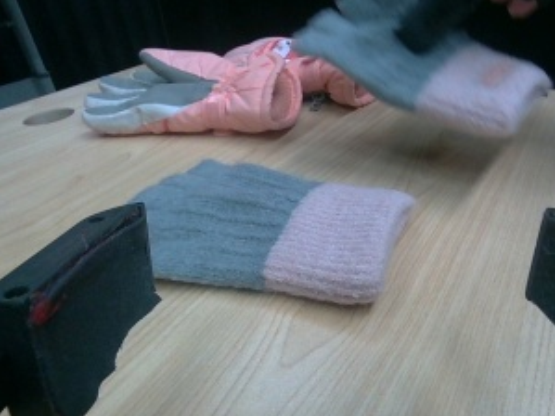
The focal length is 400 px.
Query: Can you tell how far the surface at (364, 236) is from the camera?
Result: The camera is 18.0 centimetres from the surface at (364, 236).
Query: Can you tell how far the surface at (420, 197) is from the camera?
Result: The camera is 23.8 centimetres from the surface at (420, 197).
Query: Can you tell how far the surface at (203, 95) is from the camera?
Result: The camera is 33.8 centimetres from the surface at (203, 95).
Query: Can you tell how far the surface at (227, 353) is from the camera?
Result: The camera is 16.0 centimetres from the surface at (227, 353).
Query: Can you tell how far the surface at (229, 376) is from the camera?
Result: The camera is 15.2 centimetres from the surface at (229, 376).
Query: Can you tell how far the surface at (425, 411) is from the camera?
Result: The camera is 13.1 centimetres from the surface at (425, 411).
